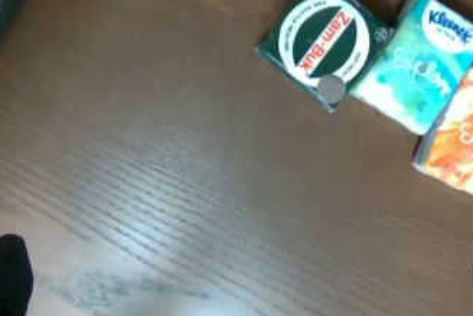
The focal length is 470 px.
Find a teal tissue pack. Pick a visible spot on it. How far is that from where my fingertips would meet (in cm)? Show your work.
Where the fingertips would meet: at (245, 263), depth ≈ 9.5 cm
Teal tissue pack: at (408, 84), depth ≈ 28.0 cm
Forward = object depth − fingertip depth = 28.0 − 9.5 = 18.5 cm
Right of the fingertips ≈ 9.6 cm
Down from the fingertips ≈ -4.2 cm
Straight-line distance = √(forward² + right² + down²) = √(18.5² + 9.6² + (-4.2)²) = 21.3 cm
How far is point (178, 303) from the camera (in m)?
0.322
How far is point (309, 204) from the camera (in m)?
0.316
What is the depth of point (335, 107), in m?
0.290
